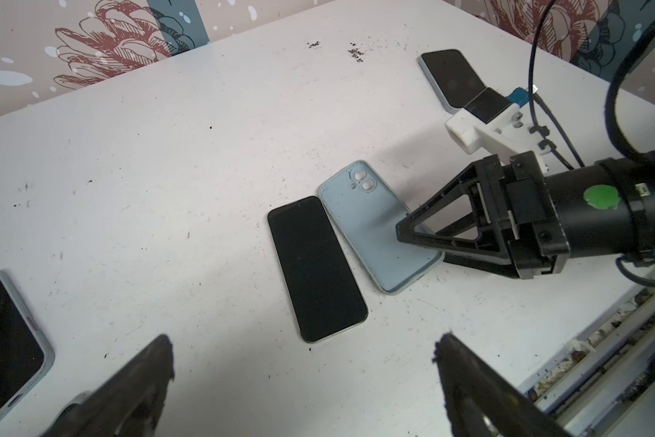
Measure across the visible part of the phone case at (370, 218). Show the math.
True size ≈ 15.4 cm
Edges: (336, 174), (417, 278)
Size in the image = √((417 − 336)² + (278 − 174)²) = 132 px
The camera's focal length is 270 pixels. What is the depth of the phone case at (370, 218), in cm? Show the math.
Depth = focal length × true size ÷ size in the image = 270 × 15.4 ÷ 132 = 31.5 cm
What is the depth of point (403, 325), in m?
0.259
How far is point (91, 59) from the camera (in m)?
0.519
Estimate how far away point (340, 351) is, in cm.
25.1
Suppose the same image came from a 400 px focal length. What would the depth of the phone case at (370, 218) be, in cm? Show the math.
Depth = focal length × true size ÷ size in the image = 400 × 15.4 ÷ 132 = 46.7 cm
